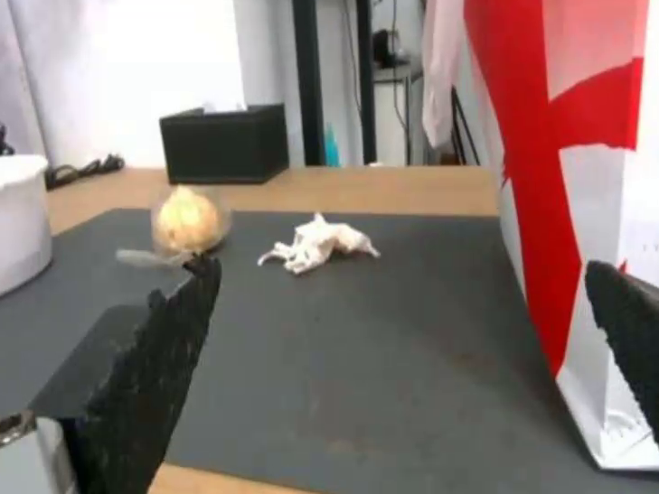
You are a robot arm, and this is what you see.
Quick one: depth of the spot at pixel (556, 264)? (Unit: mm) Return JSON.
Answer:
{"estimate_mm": 245}
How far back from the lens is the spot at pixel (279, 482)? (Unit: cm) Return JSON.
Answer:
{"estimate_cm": 26.4}
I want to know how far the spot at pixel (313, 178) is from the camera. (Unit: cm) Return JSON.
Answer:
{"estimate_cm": 82.6}
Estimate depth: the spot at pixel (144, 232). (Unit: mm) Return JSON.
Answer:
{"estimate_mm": 652}
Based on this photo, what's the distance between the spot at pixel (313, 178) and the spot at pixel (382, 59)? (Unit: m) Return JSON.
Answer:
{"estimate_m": 1.407}
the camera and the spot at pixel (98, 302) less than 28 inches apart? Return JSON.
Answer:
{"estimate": true}
